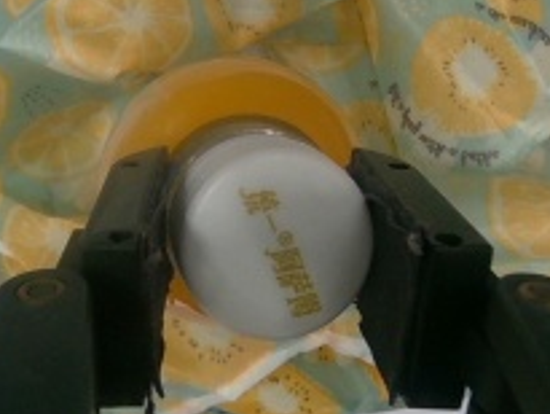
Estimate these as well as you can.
depth order the white cap near (x=275, y=248) vs pixel (x=478, y=133) - farther ... Pixel (x=478, y=133)
depth order pixel (x=540, y=141) vs pixel (x=371, y=108) - farther ... Pixel (x=371, y=108)
depth order pixel (x=331, y=404) vs pixel (x=105, y=254) - farther ... Pixel (x=331, y=404)
depth order pixel (x=240, y=297) vs pixel (x=489, y=41) - farther ... Pixel (x=489, y=41)
line length the white cap near (x=275, y=248) to pixel (x=331, y=404) ... 160 millimetres
direct distance pixel (x=105, y=254)–pixel (x=371, y=108) ... 206 millimetres
